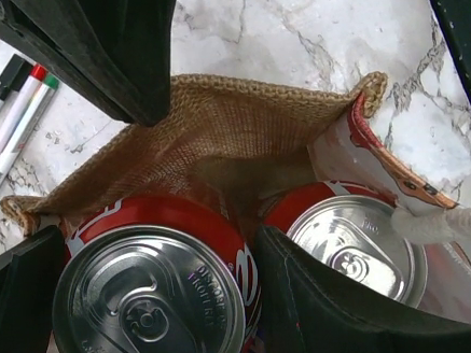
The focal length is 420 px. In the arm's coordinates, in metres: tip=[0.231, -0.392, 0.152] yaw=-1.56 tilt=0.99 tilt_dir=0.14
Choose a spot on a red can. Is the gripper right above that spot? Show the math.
Red can: pixel (149, 313)
Where the gripper would land: (159, 236)
Error right in the image ≈ 0.005 m (measured in the arm's xy plane; from this camera angle, the point appears left of the landing spot)
Error up in the image ≈ -0.020 m
Image right, in the arm's axes = (cos(yaw), sin(yaw)) = (cos(-1.56), sin(-1.56)) = (0.011, -1.000)
Image up, in the arm's axes = (-sin(yaw), cos(yaw)) = (1.000, 0.011)
Move = error right × image right + error up × image up = 0.005 × (0.011, -1.000) + (-0.020) × (1.000, 0.011) = (-0.020, -0.005) m
Goal = tip + move = (0.231, -0.392) + (-0.020, -0.005) = (0.211, -0.397) m
Length of the move = √((-0.020)² + (-0.005)²) = 0.021 m
Lined up (within 0.02 m)? 0.021 ≥ 0.02, so no
